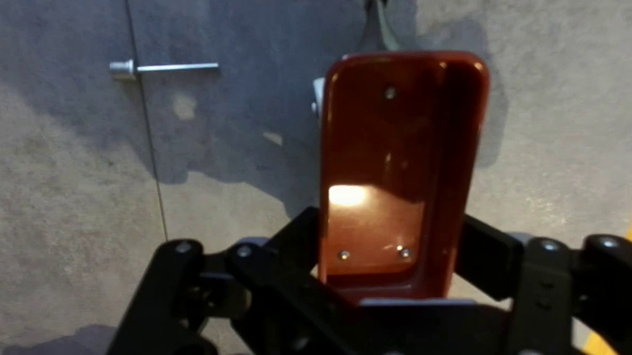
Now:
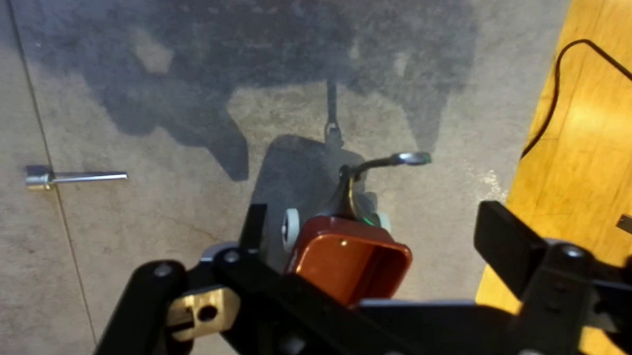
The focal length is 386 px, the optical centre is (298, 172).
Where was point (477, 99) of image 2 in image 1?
out of view
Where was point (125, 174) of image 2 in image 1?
[216, 63]
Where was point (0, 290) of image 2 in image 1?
[76, 211]
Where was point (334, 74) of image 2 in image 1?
out of view
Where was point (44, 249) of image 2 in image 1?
[124, 160]
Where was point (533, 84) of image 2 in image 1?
out of view
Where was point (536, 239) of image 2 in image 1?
on the gripper
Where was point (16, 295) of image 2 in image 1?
[93, 219]
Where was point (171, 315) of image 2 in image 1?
on the gripper
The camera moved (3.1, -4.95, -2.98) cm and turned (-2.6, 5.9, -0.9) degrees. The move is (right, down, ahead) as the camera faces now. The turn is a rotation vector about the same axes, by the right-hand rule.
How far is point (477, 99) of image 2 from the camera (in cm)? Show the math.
In image 1: out of view, so can't triangulate
Estimated depth ≈ 18.0 cm
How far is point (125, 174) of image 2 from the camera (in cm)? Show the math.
In image 1: (216, 63)
Lens distortion: small
With the camera's turn undone = (216, 63) rotated by (2.6, -5.9, 0.9) degrees = (174, 39)
Disparity in y = 39 - 174 = -135 px
Pixels from centre = 39 - 172 = -133 px
Depth = (focal length * move down - pixels from centre * move ahead) / disparity = (386 * (-4.95) - (-133) * (-2.98)) / (-135) = (-1910.7 - 396.34) / (-135) = -2307.04 / (-135) = 17.1 cm
